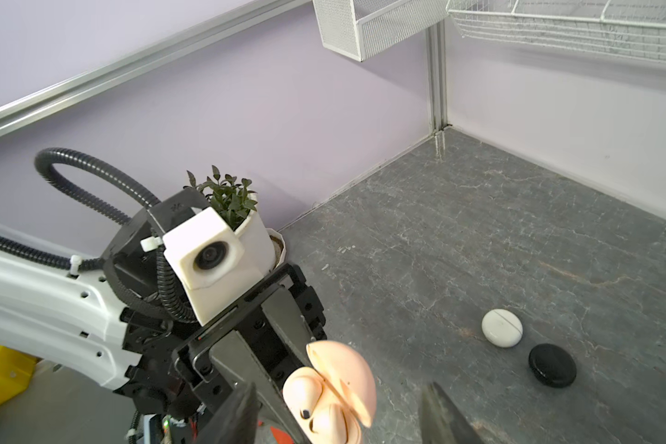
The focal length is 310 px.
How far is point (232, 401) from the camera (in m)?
0.082
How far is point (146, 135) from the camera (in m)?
0.559
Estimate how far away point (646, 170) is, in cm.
50.7
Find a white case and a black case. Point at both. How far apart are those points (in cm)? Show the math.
White case: at (500, 328), depth ≈ 42.5 cm
Black case: at (552, 365), depth ≈ 38.2 cm
Gap across the image ≈ 5.0 cm
Depth gap = 42.5 - 38.2 = 4.3 cm
Distance = sqrt(gap across the image^2 + depth gap^2) = sqrt(5.0^2 + 4.3^2) = 6.6 cm
